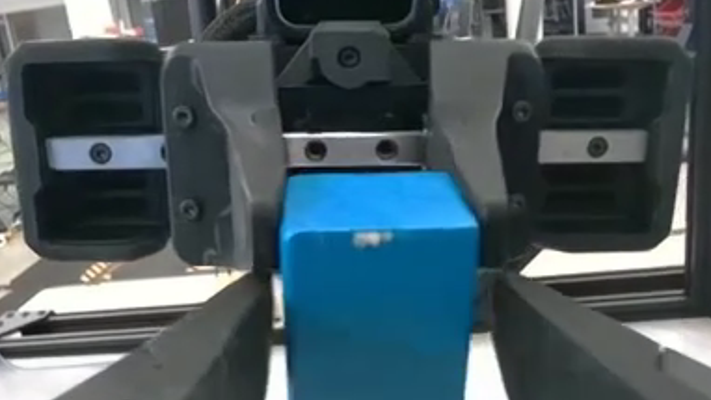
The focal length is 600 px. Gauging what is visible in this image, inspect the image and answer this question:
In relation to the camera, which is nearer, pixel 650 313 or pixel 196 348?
pixel 196 348

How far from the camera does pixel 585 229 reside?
0.18m

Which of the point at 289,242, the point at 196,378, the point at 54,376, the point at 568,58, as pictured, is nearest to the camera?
the point at 196,378

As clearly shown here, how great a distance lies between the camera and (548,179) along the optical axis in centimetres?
18.6

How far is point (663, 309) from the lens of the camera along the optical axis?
54.8 cm

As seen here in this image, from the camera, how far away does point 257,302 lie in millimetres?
90

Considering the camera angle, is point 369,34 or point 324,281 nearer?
point 324,281

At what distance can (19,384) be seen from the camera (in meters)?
0.49

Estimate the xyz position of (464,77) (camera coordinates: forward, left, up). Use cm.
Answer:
(14.9, -2.7, 3.0)

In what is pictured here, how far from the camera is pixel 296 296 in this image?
0.10 m

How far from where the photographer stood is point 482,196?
0.332 ft

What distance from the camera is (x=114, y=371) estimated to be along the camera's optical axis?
0.07m

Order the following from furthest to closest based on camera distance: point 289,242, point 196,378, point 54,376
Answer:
point 54,376, point 289,242, point 196,378

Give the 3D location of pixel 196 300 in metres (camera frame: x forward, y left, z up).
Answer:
(0.679, 0.181, -0.114)

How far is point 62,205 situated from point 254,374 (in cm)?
11.2

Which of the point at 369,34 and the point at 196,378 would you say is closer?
the point at 196,378

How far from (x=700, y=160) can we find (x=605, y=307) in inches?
5.86

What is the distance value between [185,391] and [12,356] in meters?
0.65

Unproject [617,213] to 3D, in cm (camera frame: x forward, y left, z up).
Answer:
(18.8, -8.0, -0.4)

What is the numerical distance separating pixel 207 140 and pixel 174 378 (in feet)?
0.32

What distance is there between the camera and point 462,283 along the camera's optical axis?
96 mm

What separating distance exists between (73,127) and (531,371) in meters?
0.14

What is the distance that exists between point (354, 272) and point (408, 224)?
0.01m
